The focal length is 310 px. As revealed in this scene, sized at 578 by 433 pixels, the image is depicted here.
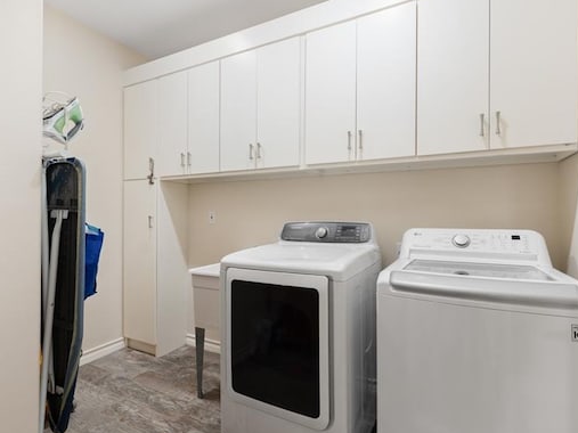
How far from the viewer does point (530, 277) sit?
49.3 inches

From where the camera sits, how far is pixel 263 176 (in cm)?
245

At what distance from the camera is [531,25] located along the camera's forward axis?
140 centimetres

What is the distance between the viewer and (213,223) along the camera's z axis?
2.87 m

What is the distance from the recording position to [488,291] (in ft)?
3.36

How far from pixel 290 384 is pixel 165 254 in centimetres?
177

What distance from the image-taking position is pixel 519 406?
982 mm

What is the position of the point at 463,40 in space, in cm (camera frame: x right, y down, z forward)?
(89, -90, 155)

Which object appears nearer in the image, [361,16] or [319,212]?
[361,16]

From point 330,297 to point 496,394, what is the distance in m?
0.65

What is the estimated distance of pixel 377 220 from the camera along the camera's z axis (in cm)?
216

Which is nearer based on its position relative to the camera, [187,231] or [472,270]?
[472,270]

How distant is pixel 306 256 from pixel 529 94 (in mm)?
1316

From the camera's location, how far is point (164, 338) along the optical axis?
2.75 metres

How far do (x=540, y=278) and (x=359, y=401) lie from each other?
0.96 m

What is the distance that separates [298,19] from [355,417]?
2.29m

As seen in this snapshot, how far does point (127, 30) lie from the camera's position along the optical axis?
8.78ft

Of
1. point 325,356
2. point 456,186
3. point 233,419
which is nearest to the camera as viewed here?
point 325,356

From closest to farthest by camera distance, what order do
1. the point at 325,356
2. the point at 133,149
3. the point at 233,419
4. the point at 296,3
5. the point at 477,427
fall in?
the point at 477,427 < the point at 325,356 < the point at 233,419 < the point at 296,3 < the point at 133,149

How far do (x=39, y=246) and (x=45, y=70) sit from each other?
1.73 m

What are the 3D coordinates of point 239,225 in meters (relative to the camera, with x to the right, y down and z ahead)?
(-0.42, 0.07, 2.72)

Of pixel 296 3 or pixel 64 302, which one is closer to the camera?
pixel 64 302

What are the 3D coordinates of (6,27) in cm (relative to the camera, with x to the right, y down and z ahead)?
(-109, -73, 124)
